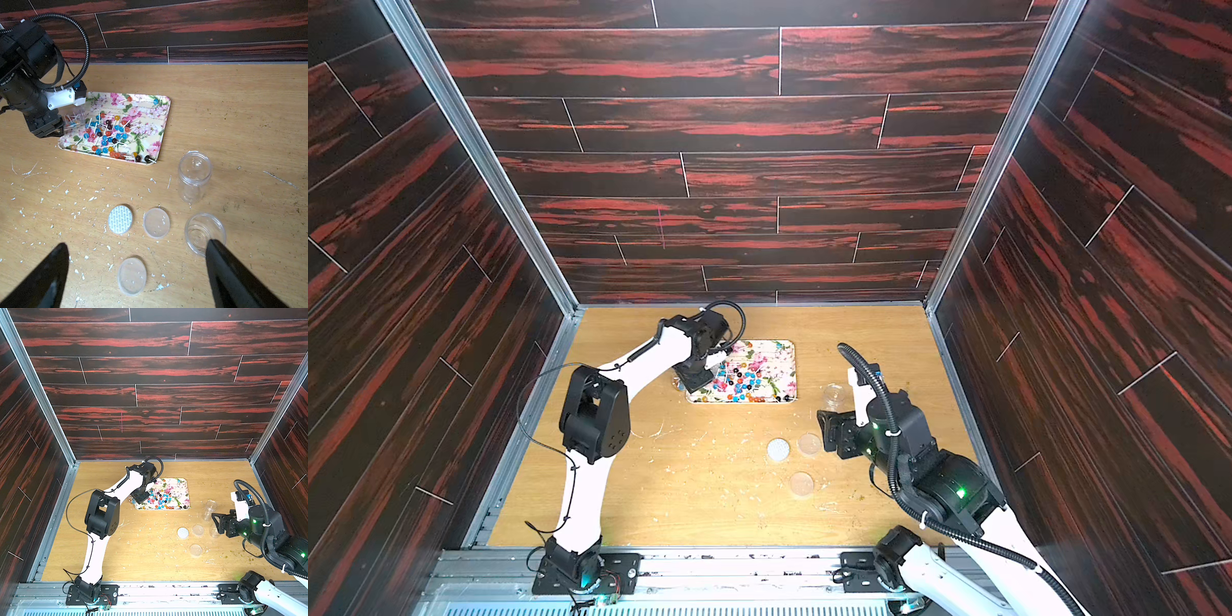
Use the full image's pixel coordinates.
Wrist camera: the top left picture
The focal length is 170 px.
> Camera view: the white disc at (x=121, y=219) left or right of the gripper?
Left.
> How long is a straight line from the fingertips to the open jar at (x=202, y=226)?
290 mm.
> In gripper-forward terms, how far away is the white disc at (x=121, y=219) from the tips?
211 mm.
